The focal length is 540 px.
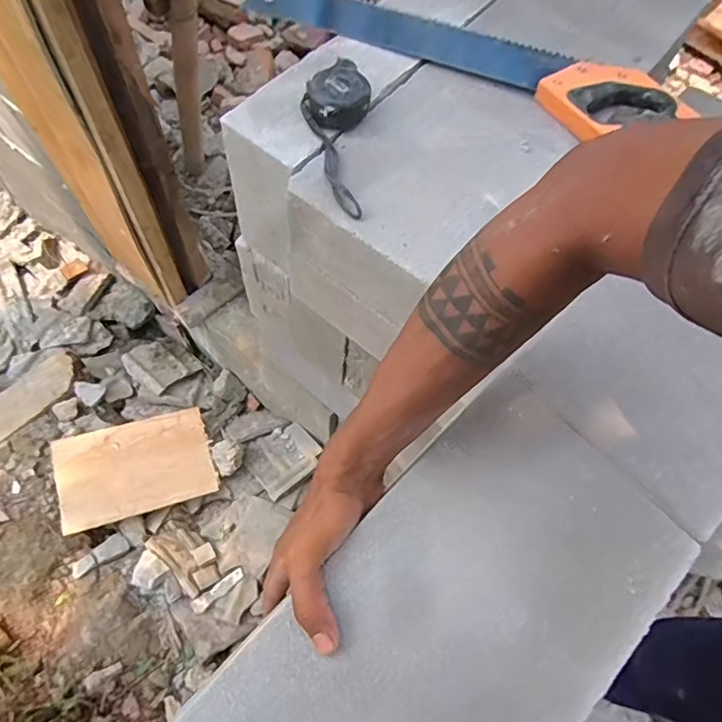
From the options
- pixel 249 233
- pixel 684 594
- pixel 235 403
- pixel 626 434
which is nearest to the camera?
pixel 626 434

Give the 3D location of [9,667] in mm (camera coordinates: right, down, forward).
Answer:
(-674, 589, 1041)

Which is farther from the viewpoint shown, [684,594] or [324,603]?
[684,594]

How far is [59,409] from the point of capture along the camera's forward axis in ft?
4.46

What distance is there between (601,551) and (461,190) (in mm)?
343

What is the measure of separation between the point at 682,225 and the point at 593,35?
55.4 centimetres

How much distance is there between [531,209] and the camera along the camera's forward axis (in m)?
0.29

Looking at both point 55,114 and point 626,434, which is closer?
point 626,434

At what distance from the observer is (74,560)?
1.21 m

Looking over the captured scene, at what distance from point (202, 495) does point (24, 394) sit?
0.51 m

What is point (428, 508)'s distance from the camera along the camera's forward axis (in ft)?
1.31

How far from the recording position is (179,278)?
122.6 cm

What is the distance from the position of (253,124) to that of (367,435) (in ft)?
1.16

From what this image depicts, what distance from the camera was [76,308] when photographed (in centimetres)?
154.3

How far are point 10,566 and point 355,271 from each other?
3.661ft

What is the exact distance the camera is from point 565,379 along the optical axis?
1.447 feet

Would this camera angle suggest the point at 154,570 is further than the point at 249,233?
Yes

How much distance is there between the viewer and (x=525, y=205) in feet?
0.98

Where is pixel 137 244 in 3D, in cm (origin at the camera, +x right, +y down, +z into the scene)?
(-45.8, -23.9, 111.2)

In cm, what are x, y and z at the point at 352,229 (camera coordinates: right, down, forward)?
(-0.8, -12.1, 50.0)

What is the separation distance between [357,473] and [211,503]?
1043 millimetres

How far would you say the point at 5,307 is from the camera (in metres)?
1.53

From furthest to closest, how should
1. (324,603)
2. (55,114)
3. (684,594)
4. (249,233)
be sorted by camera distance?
(684,594) → (55,114) → (249,233) → (324,603)
